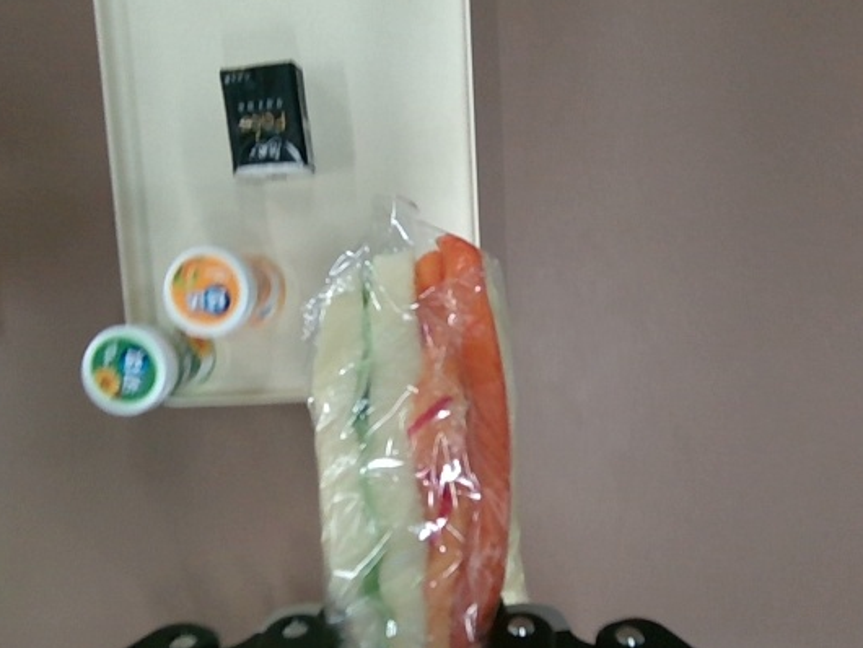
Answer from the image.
A grasp on the small black box requires a jaw opening of about 5.4 cm.
The depth of the small black box is 42.8 cm.
The direct distance between the tray seen at 380,39 and the small black box seen at 267,116 works out to 10.0 cm.
